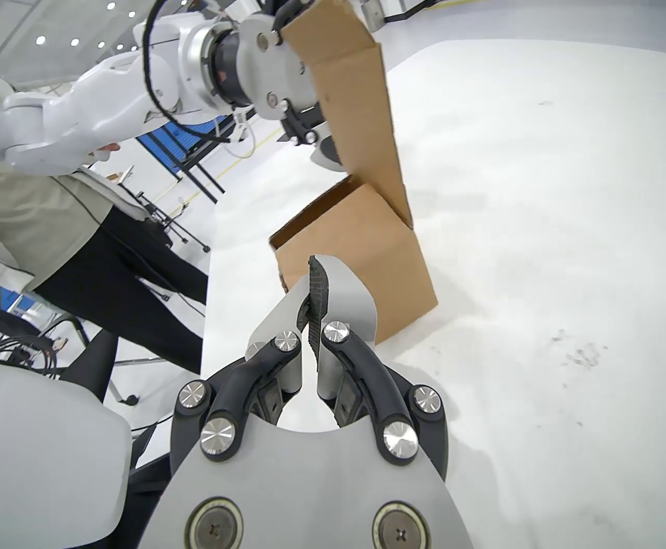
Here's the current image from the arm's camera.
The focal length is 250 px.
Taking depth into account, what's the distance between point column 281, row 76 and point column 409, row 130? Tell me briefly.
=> Roughly 21.8 cm.
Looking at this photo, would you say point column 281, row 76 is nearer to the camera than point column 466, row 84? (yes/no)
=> Yes.
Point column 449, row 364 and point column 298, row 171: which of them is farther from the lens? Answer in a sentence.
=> Point column 298, row 171 is more distant.
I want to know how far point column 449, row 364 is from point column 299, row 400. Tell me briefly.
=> Best guess: 11.3 cm.
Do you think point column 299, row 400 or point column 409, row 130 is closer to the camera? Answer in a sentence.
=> The closer one is point column 299, row 400.
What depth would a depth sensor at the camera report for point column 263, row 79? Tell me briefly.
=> Somewhere near 19.7 cm.
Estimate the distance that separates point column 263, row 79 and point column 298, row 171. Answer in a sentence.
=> My estimate is 25.4 cm.
